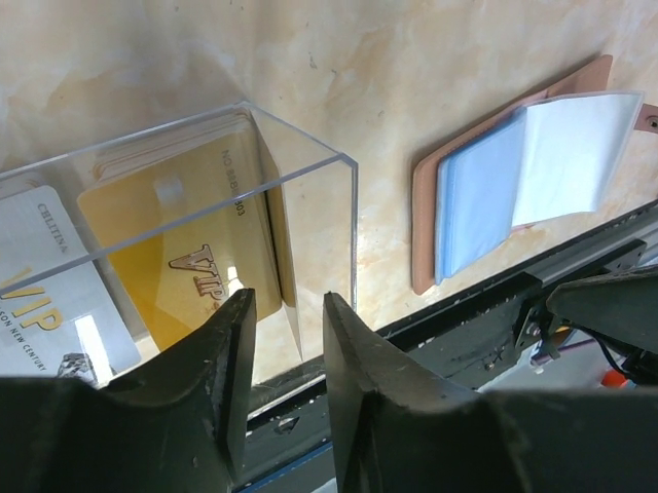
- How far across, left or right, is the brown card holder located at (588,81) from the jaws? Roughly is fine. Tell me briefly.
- Around 18 centimeters right.
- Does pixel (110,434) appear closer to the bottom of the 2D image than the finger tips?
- Yes.
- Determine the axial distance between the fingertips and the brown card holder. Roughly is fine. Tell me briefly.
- Roughly 17 centimeters.
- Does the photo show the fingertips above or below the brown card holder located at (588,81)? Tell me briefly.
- The fingertips appear below the brown card holder located at (588,81) in the photo.
